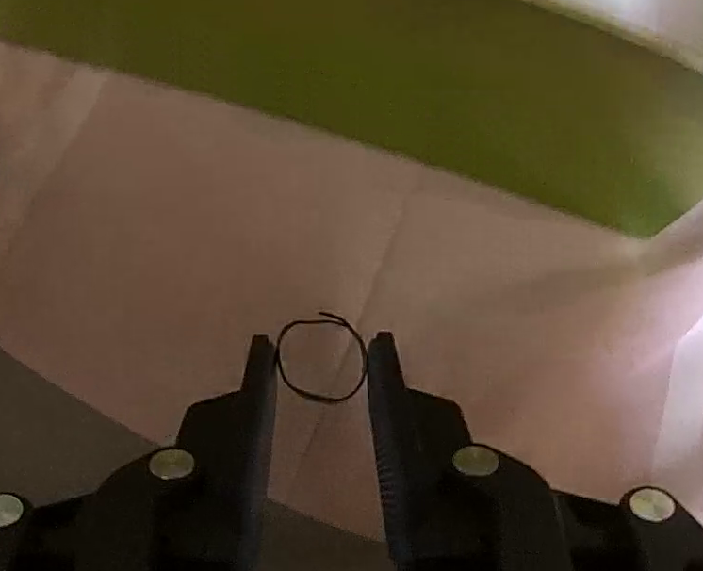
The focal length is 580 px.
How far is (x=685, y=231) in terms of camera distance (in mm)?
157

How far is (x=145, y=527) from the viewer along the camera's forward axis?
66 millimetres

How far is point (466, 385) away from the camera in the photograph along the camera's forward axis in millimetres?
146

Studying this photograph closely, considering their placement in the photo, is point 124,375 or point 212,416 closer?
point 212,416

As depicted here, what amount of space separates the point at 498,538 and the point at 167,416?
0.319ft

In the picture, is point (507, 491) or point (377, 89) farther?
point (377, 89)

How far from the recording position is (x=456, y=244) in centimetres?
15.5

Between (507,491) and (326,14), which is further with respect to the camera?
(326,14)

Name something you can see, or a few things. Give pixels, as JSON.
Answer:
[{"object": "thin dark wire ring", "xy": [324, 397]}]

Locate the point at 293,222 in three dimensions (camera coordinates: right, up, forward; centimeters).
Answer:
(-1.6, 1.7, 15.5)

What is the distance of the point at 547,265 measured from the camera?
15.5 centimetres

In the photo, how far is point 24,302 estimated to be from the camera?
0.475 feet

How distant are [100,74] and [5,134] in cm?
3.7

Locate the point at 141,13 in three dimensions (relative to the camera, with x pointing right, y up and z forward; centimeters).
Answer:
(-5.4, 6.9, 13.0)

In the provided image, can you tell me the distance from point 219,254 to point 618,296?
11.1cm

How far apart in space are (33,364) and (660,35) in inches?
9.22

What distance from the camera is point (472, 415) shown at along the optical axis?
0.144 metres

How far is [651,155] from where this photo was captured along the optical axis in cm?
12.0
